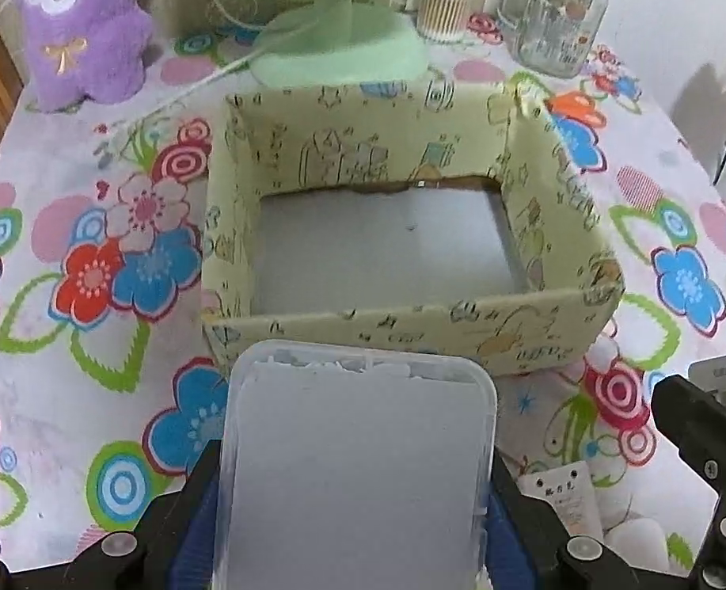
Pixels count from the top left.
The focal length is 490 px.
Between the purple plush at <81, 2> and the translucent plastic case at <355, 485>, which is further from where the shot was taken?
the purple plush
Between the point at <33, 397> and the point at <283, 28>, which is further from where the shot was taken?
the point at <283, 28>
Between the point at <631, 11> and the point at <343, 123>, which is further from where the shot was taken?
the point at <631, 11>
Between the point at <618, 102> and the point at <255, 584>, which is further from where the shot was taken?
the point at <618, 102>
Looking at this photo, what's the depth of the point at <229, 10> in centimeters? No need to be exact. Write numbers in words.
forty-six centimetres
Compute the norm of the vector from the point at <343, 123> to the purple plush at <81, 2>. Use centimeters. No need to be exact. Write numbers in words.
twenty-eight centimetres
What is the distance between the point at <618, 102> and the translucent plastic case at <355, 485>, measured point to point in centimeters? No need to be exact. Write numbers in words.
fifty-two centimetres
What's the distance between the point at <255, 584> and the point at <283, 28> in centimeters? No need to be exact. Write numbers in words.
forty-eight centimetres
